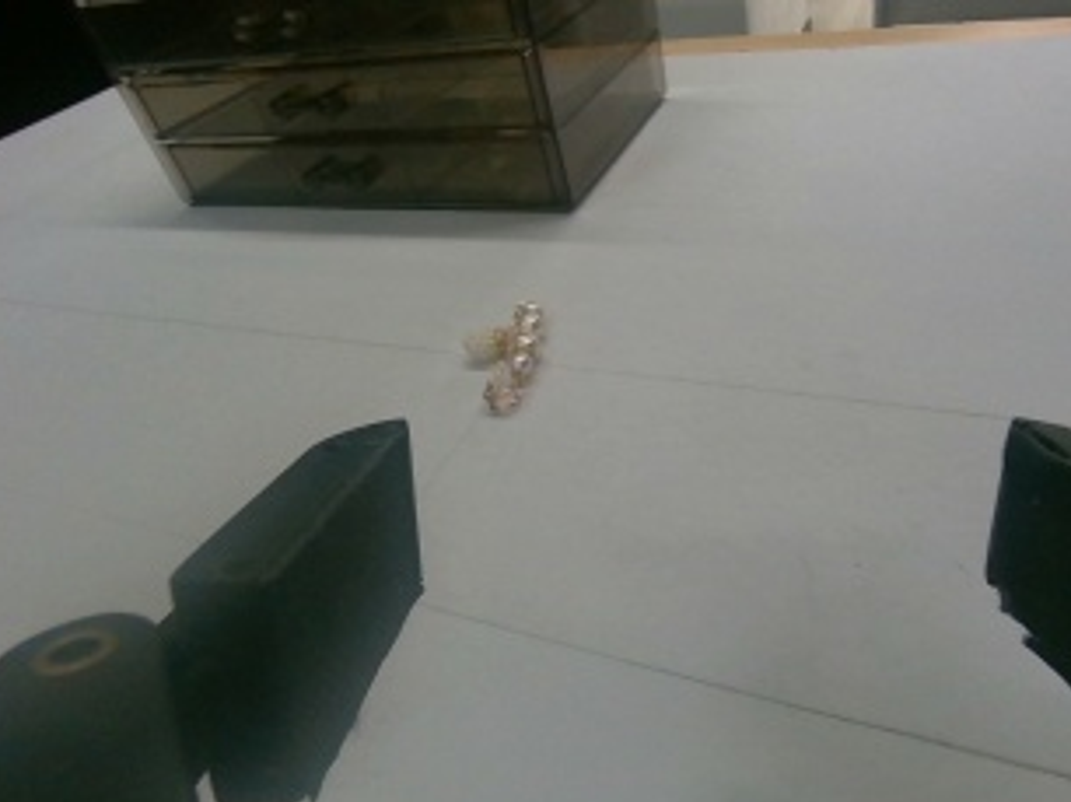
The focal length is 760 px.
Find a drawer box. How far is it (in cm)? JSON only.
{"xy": [376, 96], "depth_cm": 32.0}
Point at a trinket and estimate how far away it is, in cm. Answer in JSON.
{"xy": [512, 355], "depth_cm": 25.0}
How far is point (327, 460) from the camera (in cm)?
8.6
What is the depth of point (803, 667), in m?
0.157
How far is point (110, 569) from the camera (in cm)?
21.3
